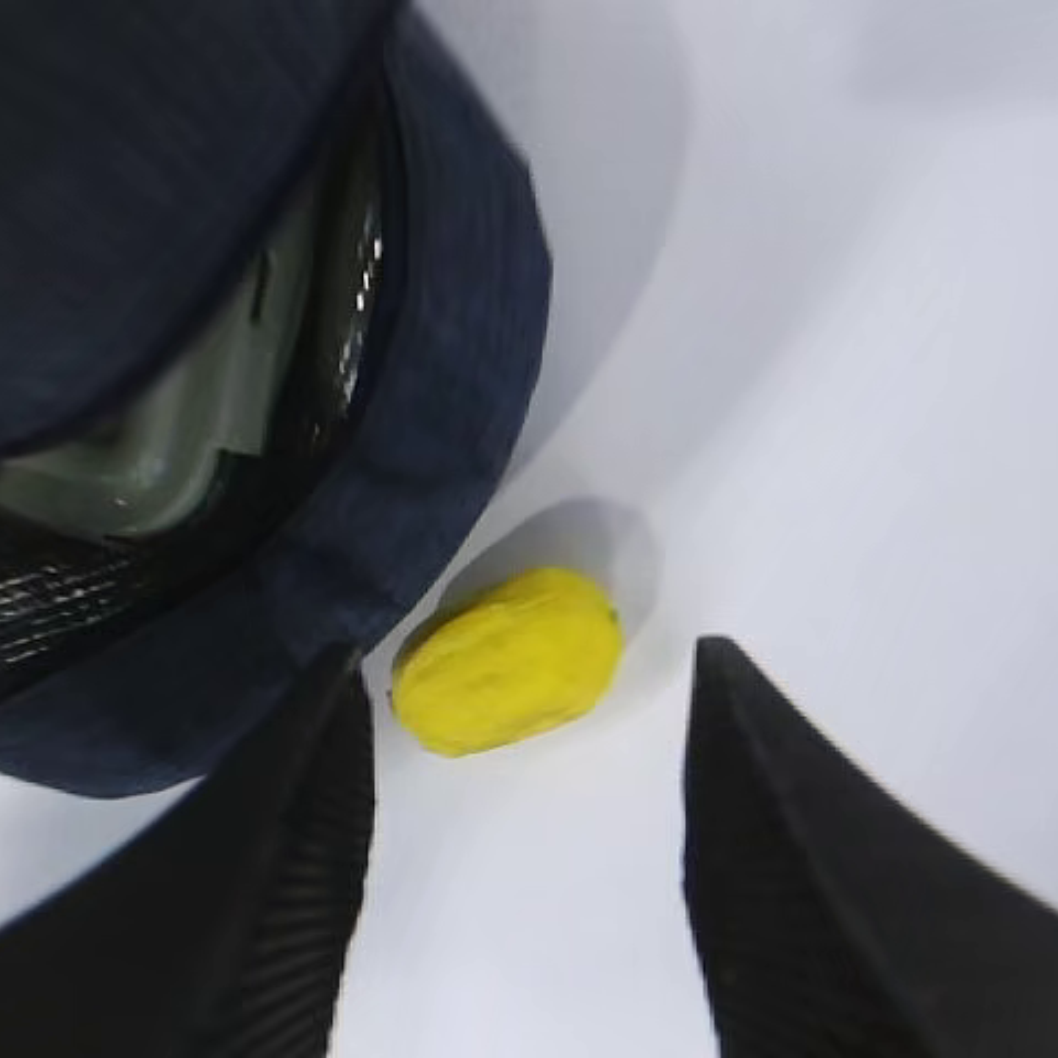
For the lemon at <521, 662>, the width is 4.3 centimeters.
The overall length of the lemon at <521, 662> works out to 7.0 centimeters.
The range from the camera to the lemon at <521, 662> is 30.5 centimeters.
